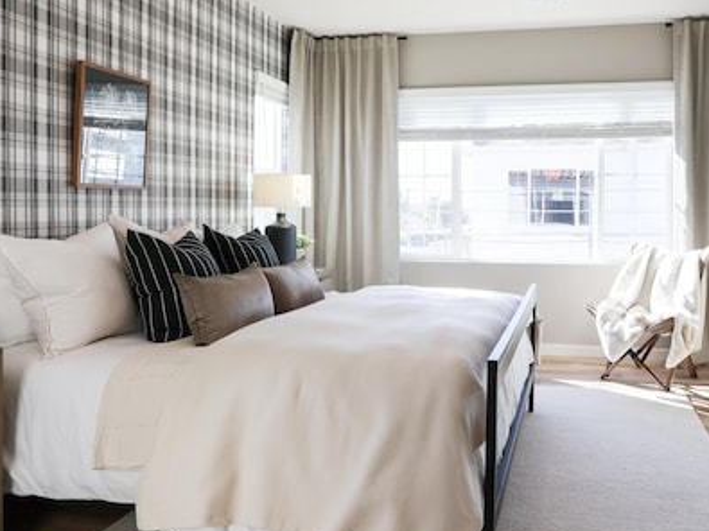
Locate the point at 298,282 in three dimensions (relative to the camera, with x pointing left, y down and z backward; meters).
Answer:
(0.26, 0.08, -3.50)

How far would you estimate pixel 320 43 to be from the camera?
6160 mm

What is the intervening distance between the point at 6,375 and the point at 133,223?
4.24ft

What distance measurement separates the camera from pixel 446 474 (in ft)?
6.43

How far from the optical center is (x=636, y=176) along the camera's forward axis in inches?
229

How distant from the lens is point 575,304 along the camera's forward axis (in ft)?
19.3

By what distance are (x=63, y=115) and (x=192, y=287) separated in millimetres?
1220

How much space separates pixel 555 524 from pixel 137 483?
58.3 inches

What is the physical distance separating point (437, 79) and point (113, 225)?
346 centimetres

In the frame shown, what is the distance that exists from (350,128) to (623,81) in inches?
83.6

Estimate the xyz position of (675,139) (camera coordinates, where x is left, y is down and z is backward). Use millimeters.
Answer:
(-2371, -933, -5554)

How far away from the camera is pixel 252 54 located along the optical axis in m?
5.31

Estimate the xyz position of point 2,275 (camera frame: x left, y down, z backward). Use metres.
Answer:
(1.27, 0.04, -2.76)

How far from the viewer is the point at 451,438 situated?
78.0 inches

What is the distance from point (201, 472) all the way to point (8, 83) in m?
1.89

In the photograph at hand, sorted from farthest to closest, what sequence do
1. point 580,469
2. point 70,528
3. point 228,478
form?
point 580,469 → point 70,528 → point 228,478

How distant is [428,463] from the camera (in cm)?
198

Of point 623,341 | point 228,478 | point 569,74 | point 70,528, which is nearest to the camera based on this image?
point 228,478

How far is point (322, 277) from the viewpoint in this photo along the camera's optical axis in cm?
533

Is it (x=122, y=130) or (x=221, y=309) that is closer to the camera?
(x=221, y=309)

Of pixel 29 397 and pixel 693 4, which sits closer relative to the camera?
pixel 29 397

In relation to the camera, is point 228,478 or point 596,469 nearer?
point 228,478

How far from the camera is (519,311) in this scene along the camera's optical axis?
2.92 m
